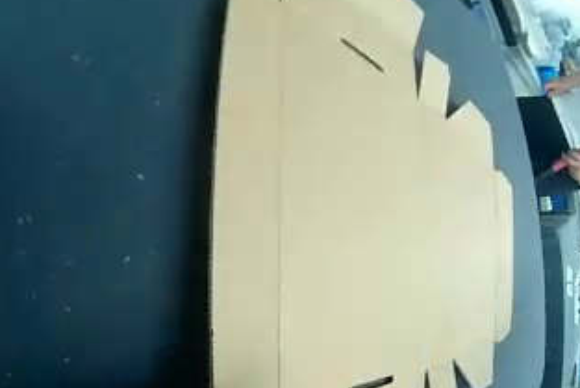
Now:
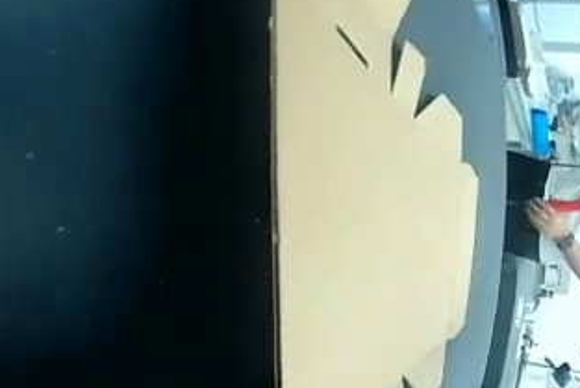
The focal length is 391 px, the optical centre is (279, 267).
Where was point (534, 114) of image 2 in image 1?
[540, 71]
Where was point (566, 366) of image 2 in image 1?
out of view
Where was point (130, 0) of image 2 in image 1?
[118, 274]
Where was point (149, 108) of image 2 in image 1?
[176, 368]
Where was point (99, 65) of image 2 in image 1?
[119, 357]
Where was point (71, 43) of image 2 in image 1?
[85, 350]
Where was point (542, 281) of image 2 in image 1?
out of view
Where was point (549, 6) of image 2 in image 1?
out of view
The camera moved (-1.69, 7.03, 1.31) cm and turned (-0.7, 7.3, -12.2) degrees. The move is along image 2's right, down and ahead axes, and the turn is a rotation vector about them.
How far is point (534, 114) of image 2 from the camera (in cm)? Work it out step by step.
Same point in image 1: (540, 71)
Lens distortion: too large to triangulate
Estimated depth ≈ 149.6 cm
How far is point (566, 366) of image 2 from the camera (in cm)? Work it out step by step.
Same point in image 1: out of view, so can't triangulate
Estimated depth ≈ 164.3 cm
